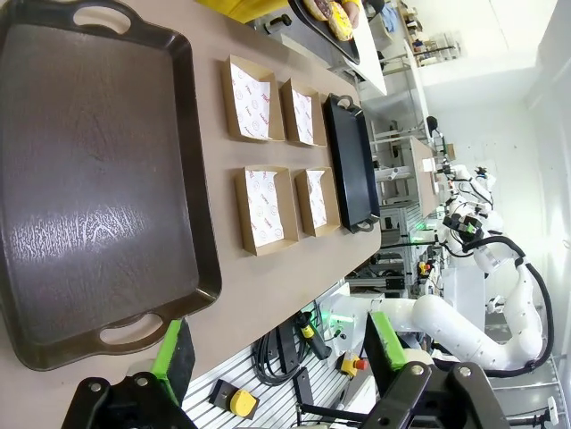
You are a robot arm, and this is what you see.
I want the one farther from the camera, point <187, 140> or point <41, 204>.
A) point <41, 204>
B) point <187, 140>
B) point <187, 140>
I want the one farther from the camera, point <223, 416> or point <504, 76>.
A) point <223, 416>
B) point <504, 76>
B) point <504, 76>
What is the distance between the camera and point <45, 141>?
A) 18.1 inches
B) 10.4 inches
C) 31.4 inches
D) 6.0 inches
B) 10.4 inches
